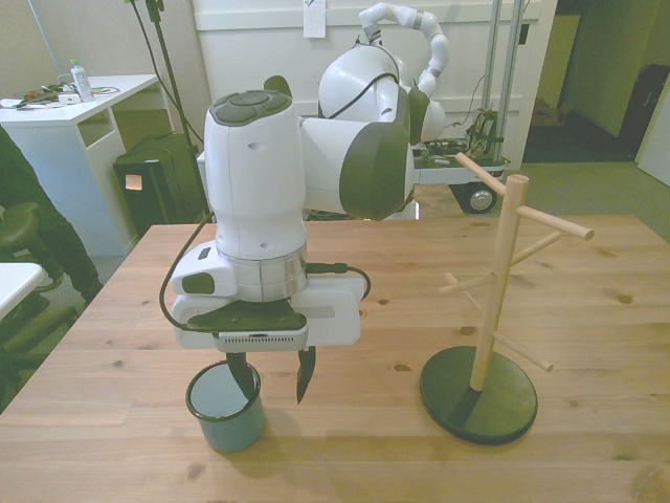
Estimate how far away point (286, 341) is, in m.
0.438
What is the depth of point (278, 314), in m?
0.422
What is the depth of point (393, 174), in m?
0.376
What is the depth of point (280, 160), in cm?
32.7
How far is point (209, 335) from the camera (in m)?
0.432
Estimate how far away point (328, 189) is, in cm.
39.4
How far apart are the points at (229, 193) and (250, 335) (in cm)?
17.1
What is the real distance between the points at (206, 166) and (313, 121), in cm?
12.7
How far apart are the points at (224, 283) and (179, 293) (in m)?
0.055
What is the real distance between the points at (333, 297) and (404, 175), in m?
0.139
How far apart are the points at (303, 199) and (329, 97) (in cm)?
27.3
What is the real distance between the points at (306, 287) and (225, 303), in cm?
8.5
